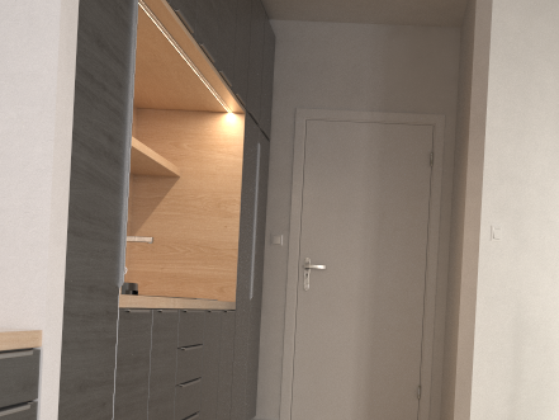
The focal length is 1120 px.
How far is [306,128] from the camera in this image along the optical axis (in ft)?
24.4

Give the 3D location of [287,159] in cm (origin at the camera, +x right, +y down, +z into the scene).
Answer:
(5, -33, 741)

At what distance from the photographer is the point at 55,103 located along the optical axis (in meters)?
2.84

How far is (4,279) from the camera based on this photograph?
2.81m

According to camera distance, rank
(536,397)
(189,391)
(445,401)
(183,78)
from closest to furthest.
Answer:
1. (189,391)
2. (183,78)
3. (536,397)
4. (445,401)

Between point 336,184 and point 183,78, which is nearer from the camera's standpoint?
point 183,78

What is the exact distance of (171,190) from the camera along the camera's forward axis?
6.21m

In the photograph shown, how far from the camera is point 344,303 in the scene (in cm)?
728

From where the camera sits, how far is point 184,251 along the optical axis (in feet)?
20.3

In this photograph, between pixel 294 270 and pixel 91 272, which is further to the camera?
pixel 294 270

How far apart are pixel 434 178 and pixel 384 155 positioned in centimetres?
35

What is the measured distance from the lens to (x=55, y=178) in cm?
285

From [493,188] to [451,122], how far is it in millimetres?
1652

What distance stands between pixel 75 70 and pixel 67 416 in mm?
914

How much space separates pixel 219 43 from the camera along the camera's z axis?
17.3 feet

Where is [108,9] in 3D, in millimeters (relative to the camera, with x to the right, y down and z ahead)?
(-485, -566, 3313)

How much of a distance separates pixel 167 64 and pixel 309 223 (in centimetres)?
249

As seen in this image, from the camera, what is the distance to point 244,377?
6.60 meters

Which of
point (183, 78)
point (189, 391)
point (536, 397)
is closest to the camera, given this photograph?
point (189, 391)

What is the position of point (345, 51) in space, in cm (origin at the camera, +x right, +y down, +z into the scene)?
(43, -102, 743)

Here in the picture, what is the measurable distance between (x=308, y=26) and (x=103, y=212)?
172 inches

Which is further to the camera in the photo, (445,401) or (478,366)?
(445,401)

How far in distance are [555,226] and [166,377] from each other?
266 centimetres
